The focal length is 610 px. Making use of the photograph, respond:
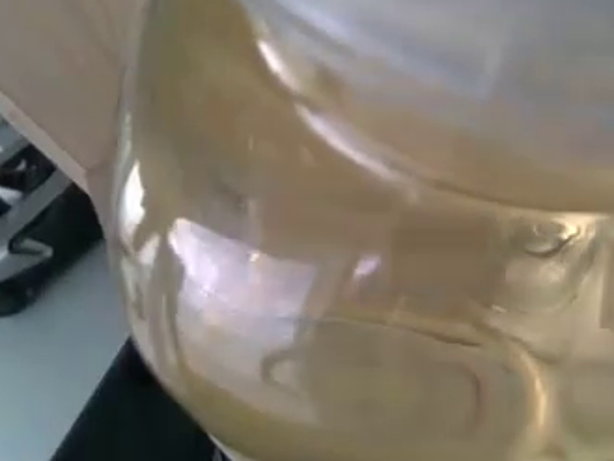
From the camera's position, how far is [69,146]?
79.8 centimetres

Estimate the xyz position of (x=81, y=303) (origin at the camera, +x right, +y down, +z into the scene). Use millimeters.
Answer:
(-658, 213, 1855)

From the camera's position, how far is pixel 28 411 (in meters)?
1.659

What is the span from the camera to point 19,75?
2.399 ft

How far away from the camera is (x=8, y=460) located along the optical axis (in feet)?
5.192

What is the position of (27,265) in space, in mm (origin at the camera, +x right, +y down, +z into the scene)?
(-824, 104, 1882)

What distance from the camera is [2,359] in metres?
1.837

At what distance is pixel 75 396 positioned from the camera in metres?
1.619

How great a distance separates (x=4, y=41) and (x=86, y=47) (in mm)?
86

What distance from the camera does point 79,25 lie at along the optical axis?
73.5cm

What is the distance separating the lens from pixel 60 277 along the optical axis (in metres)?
1.975

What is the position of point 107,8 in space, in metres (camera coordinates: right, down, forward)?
(-0.234, -0.264, 0.740)

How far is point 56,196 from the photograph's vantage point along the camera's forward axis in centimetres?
186.4
